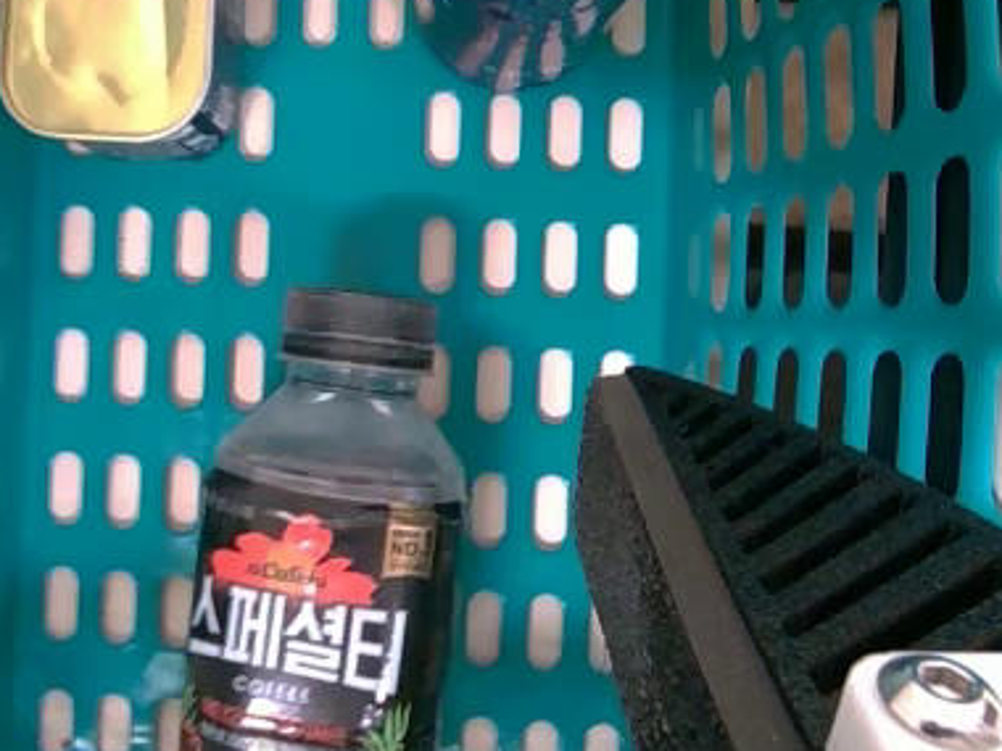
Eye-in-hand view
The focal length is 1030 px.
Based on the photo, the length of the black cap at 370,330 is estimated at 37 millimetres.
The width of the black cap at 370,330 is 17 millimetres.
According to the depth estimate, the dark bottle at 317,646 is 237 millimetres from the camera.
